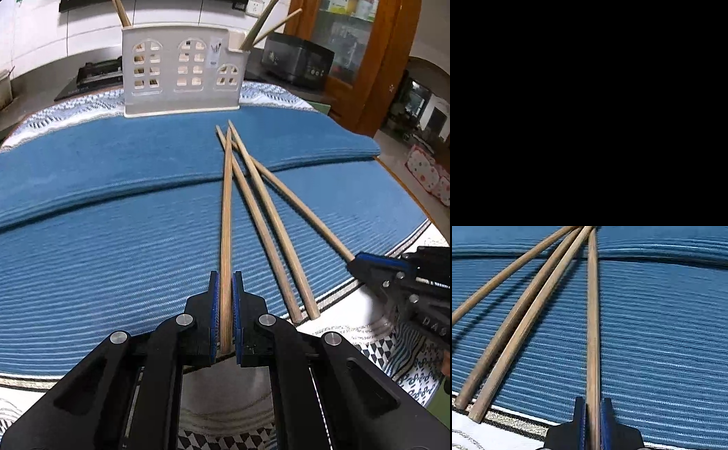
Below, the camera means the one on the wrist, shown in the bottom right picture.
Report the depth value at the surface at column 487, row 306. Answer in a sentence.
The camera depth at the surface at column 487, row 306 is 19.1 centimeters.
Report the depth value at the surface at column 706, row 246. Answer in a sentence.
Looking through the camera, the surface at column 706, row 246 is about 18.6 centimeters away.
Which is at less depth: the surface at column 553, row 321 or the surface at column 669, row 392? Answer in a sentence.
When the surface at column 553, row 321 and the surface at column 669, row 392 are compared by distance to the camera, the closer is the surface at column 669, row 392.
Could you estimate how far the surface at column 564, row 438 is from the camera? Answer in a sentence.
Along the camera's viewing axis, the surface at column 564, row 438 is 9.0 centimeters out.
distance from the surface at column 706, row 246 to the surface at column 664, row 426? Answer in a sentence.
The 3D distance between the surface at column 706, row 246 and the surface at column 664, row 426 comes to 14.7 centimeters.
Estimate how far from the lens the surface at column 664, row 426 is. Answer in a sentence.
The surface at column 664, row 426 lies at roughly 12.0 centimeters from the camera.
